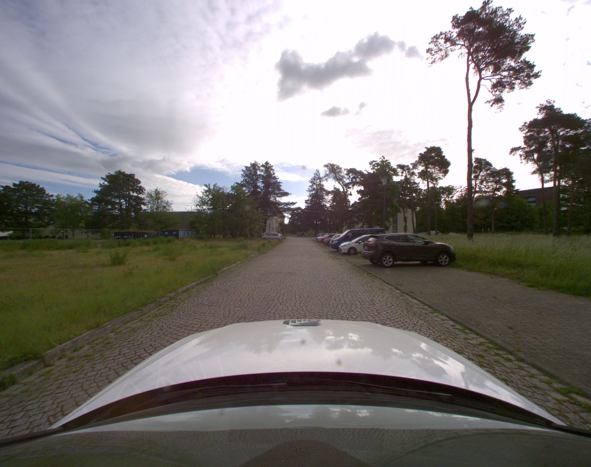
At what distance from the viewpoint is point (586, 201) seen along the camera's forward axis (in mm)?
70726

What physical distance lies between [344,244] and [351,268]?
22.1ft

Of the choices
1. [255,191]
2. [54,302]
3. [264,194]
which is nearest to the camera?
[54,302]

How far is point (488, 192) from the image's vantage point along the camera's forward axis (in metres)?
59.2

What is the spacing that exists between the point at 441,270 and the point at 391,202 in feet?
148

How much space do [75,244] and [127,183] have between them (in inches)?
2100

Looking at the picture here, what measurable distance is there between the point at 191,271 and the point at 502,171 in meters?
75.3

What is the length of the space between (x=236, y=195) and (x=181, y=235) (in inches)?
430

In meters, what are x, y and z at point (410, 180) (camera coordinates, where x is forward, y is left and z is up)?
(64.04, -32.45, 14.72)

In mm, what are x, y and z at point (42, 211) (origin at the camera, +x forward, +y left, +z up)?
(66573, 71933, 6279)

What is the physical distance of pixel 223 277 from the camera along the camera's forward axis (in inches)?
339

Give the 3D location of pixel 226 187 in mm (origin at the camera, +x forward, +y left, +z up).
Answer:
(41739, 12478, 8251)

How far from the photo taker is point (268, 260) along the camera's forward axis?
13.2 m

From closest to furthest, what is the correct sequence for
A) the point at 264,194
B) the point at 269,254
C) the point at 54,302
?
the point at 54,302 → the point at 269,254 → the point at 264,194

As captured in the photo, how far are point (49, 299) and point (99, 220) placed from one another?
224 feet

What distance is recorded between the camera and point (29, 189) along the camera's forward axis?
6823 cm

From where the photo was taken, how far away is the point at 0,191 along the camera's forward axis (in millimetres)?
64146

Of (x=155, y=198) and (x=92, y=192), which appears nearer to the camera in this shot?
(x=92, y=192)

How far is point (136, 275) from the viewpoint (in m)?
7.98

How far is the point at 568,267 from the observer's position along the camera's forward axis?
21.8ft

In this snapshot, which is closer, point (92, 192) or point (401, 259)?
point (401, 259)

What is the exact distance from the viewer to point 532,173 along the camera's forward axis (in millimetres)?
39430

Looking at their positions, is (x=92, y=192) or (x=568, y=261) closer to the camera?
(x=568, y=261)
